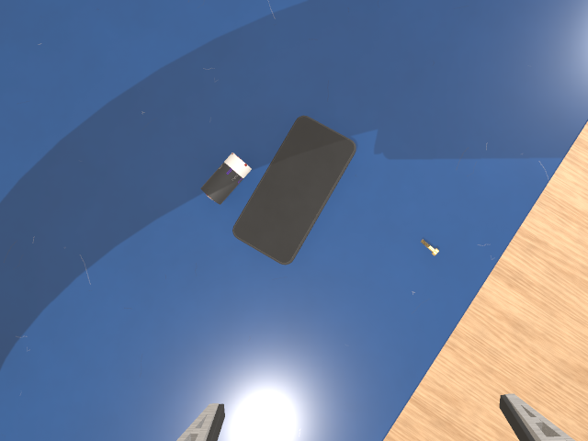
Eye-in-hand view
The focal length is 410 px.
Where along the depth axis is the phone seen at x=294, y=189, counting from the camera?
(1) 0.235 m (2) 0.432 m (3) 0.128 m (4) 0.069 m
2
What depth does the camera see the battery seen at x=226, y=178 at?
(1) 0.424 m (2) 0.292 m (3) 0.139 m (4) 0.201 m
1
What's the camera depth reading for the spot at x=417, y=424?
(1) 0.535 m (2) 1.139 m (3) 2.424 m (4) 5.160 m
2
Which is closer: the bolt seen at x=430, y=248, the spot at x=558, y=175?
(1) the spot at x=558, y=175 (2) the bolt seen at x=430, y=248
2
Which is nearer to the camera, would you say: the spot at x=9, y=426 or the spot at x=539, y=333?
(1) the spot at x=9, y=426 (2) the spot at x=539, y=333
1
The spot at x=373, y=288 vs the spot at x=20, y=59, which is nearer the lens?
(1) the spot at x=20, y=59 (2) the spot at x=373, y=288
2
